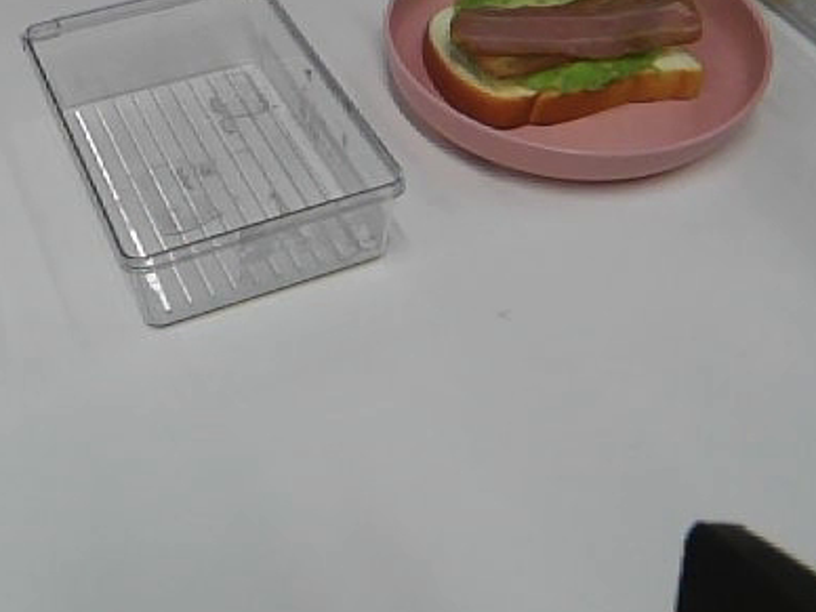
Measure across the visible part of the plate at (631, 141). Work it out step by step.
Physical span ≈ 20.4 cm
Edge pixels: (388, 55), (770, 55)
Apparent span = 770 - 388 = 382 px
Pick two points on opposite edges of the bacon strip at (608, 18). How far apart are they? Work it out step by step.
Physical span ≈ 13.3 cm
Edge pixels: (462, 48), (691, 2)
Apparent span = √((691 - 462)² + (48 - 2)²) = 234 px
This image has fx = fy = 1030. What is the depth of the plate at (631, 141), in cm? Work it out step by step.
Depth = focal length · physical span / apparent span = 1030 · 20.4 / 382 = 55.0 cm
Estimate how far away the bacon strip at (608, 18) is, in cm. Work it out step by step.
Depth = focal length · physical span / apparent span = 1030 · 13.3 / 234 = 58.5 cm
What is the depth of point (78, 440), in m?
0.431
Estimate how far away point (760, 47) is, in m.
0.564
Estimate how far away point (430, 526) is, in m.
0.404
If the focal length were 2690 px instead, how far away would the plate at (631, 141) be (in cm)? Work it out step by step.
Depth = focal length · physical span / apparent span = 2690 · 20.4 / 382 = 143.7 cm
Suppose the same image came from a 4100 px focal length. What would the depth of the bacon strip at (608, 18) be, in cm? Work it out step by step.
Depth = focal length · physical span / apparent span = 4100 · 13.3 / 234 = 233.0 cm
